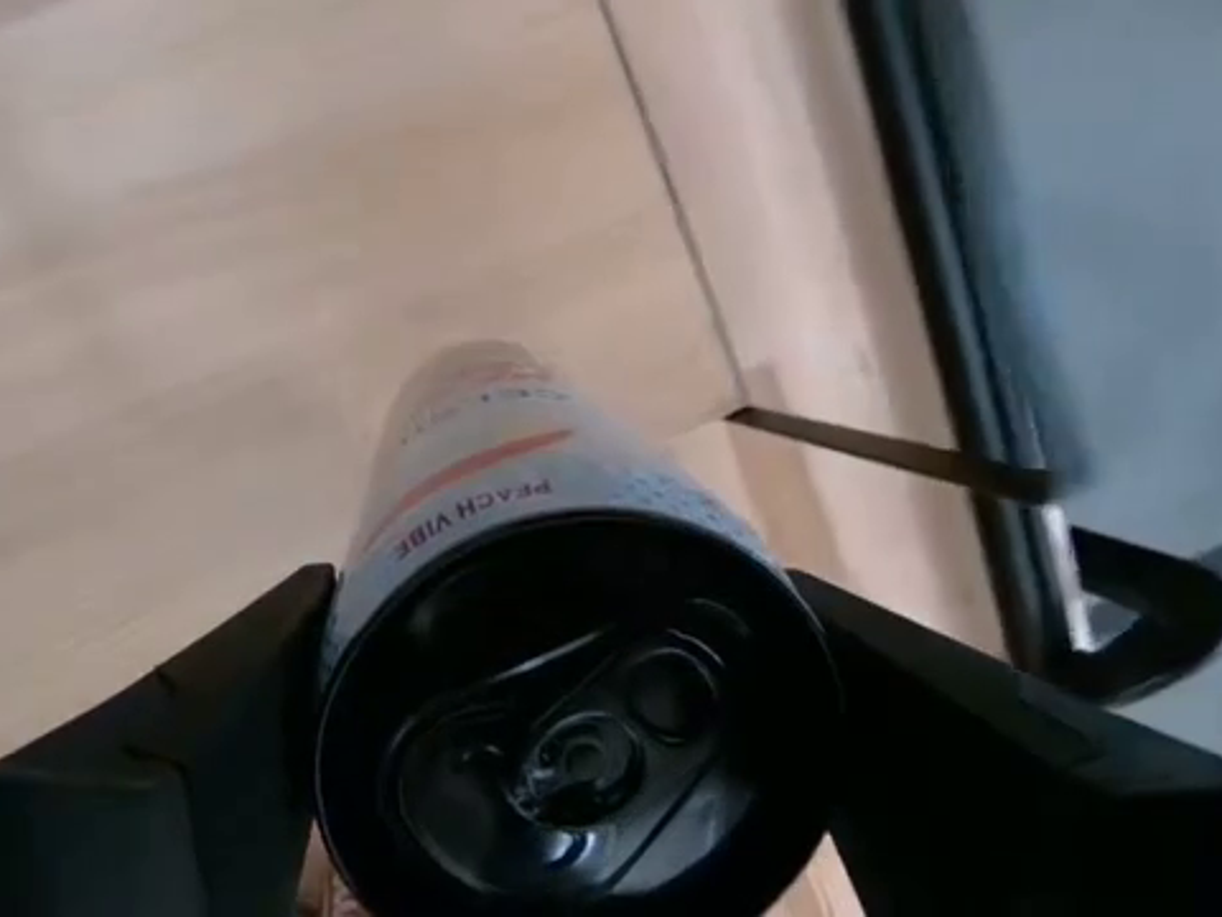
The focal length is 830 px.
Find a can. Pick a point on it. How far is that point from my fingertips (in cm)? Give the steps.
Where the fingertips would meet: pixel (577, 599), depth ≈ 10.9 cm
Can: pixel (579, 717), depth ≈ 8.2 cm
Forward = object depth − fingertip depth = 8.2 − 10.9 = -2.7 cm
Right of the fingertips ≈ -0.2 cm
Down from the fingertips ≈ 0.7 cm
Total distance = √(forward² + right² + down²) = √((-2.7)² + (-0.2)² + 0.7²) = 2.8 cm
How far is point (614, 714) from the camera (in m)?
0.082
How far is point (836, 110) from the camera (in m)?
0.333
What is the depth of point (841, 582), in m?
0.369
